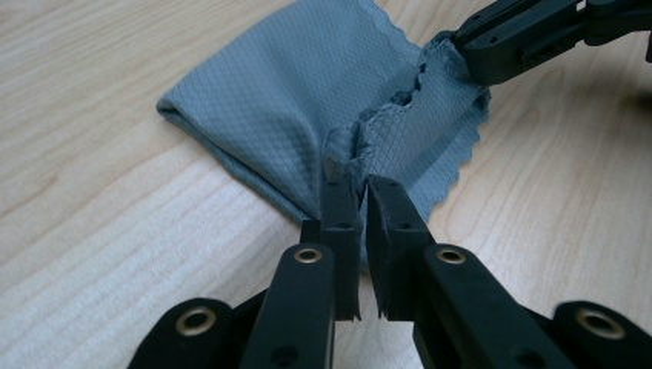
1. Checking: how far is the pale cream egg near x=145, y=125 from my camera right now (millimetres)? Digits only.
Not found.
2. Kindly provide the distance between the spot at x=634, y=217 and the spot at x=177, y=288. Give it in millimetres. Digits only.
199
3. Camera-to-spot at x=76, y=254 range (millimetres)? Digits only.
110
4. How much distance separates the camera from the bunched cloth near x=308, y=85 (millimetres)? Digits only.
140
